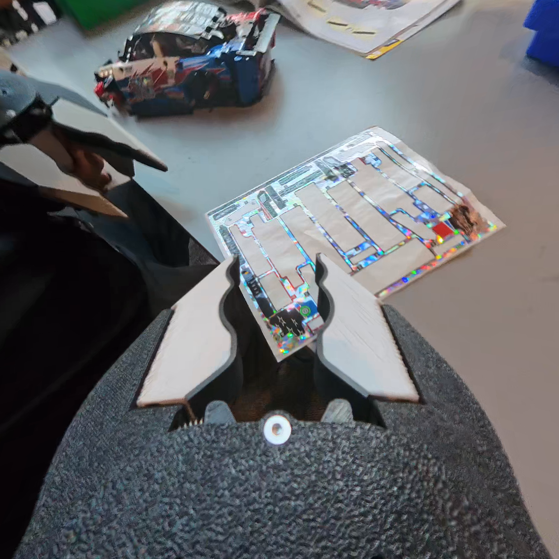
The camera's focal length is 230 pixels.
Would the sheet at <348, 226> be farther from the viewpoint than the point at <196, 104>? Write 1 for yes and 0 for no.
0
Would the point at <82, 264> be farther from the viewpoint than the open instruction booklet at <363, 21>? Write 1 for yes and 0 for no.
0
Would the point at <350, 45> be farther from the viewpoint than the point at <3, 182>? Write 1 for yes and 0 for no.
1
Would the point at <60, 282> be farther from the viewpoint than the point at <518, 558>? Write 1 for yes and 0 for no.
1
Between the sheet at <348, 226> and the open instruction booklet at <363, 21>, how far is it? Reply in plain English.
Approximately 35.3 cm.
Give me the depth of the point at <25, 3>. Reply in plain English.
About 57.2 cm.
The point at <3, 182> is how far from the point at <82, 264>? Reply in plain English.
Roughly 8.7 cm.
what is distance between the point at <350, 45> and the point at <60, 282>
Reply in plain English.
About 44.7 cm, straight-line.
